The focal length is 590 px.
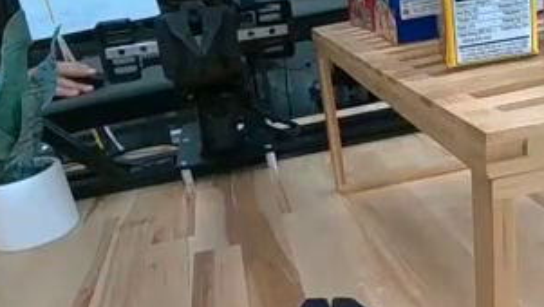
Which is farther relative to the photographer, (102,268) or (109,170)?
(109,170)

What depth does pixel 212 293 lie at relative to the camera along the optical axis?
46.7cm

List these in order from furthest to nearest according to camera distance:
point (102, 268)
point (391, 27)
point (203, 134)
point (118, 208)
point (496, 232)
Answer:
point (203, 134) → point (118, 208) → point (102, 268) → point (391, 27) → point (496, 232)

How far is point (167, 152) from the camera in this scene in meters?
0.821

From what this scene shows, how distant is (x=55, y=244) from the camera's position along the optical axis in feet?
2.036

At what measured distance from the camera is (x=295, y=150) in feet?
2.522

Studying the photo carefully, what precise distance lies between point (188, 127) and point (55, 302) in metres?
0.420

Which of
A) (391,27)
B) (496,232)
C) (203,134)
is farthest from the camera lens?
(203,134)

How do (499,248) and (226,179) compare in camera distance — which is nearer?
(499,248)

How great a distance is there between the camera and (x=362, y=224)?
53.7 centimetres

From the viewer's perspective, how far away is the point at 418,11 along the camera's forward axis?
0.393m

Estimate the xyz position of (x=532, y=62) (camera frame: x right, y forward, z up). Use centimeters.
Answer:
(12.7, 29.1, 4.4)

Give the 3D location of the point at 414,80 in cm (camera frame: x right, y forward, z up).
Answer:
(7.2, 30.2, 3.6)

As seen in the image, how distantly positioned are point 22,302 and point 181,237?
157 millimetres

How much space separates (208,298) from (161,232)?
159 millimetres

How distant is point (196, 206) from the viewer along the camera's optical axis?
0.652 meters

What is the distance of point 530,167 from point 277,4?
41.5 centimetres

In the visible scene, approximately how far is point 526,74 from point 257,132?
51.9 cm

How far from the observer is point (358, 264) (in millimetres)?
469

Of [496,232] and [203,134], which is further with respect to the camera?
[203,134]

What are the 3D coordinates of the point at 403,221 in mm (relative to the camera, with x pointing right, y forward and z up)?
(120, 530, -62)

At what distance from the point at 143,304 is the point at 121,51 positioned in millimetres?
251

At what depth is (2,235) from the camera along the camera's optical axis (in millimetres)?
618
